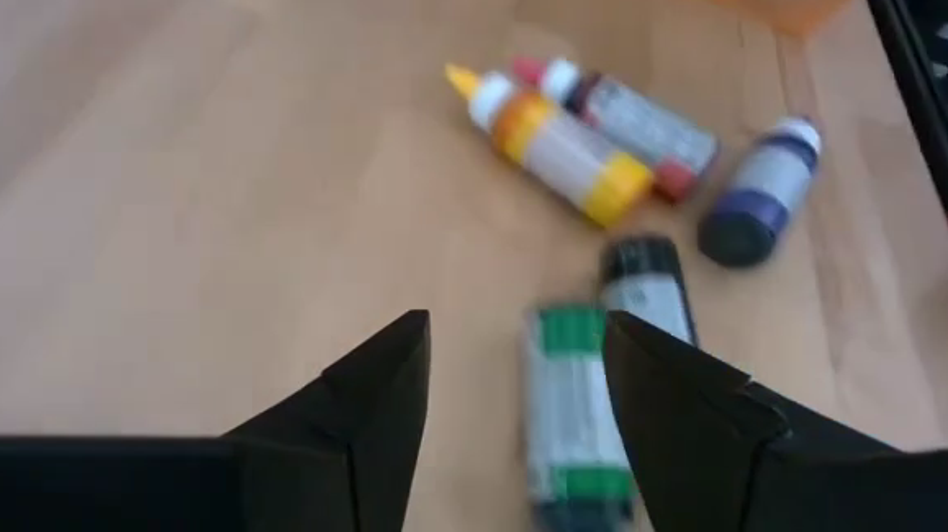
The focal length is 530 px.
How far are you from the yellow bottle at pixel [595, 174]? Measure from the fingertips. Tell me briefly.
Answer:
Distance from the fingertips to the yellow bottle: 157 millimetres.
